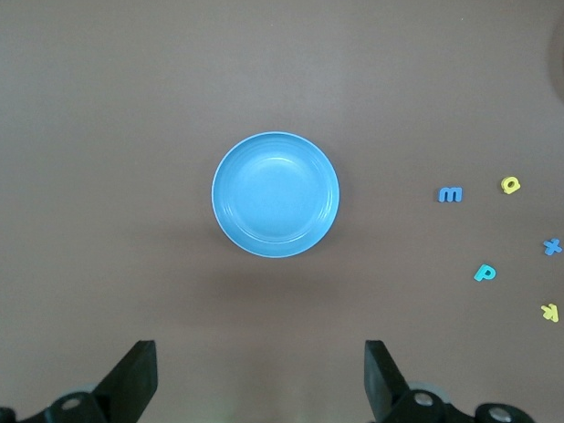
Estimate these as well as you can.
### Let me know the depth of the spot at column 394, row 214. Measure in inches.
Approx. 22.8 inches

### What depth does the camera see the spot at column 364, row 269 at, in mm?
Approx. 595 millimeters

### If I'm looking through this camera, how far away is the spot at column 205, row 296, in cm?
Approx. 59.9 centimeters

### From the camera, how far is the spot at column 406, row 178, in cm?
Approx. 56.9 centimeters

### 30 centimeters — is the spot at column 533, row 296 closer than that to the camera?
No

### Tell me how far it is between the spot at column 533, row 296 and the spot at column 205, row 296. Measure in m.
Approx. 0.570 meters

